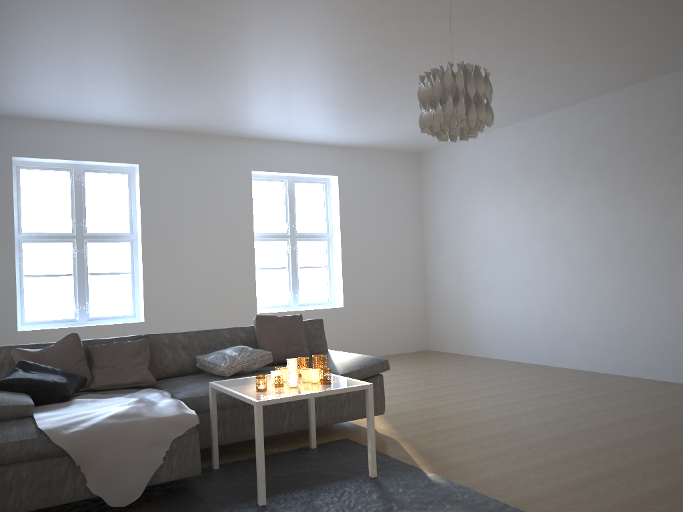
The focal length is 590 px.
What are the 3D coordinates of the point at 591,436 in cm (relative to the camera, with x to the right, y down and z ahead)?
(160, 109, 378)

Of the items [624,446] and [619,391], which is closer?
[624,446]

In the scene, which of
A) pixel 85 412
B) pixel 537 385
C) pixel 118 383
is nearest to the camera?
pixel 85 412

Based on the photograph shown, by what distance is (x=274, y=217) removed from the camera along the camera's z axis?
7.50 metres

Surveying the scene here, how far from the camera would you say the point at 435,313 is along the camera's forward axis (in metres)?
8.22

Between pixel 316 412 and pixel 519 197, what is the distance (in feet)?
13.4

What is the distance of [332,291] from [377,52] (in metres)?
3.88

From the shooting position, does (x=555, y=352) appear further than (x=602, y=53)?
Yes

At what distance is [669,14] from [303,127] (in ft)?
12.3

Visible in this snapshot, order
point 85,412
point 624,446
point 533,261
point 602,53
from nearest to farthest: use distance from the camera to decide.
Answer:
point 85,412 → point 624,446 → point 602,53 → point 533,261

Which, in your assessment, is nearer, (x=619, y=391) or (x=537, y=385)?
(x=619, y=391)

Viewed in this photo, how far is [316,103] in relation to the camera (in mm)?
5779

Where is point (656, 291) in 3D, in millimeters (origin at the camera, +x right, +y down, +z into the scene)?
(2924, 244, 5488)

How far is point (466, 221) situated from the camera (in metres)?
7.63

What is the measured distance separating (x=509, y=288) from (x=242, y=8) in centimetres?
464

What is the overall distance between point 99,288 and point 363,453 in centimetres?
402

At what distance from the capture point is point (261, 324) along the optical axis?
14.8 feet

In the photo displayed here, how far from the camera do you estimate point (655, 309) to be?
5.50 m

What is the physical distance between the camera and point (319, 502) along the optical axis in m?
2.85

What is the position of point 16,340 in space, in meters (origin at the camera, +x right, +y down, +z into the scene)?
(-3.17, 0.73, 5.76)

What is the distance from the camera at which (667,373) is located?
5.42 metres

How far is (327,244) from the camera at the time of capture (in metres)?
7.85

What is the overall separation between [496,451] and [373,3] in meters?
2.85
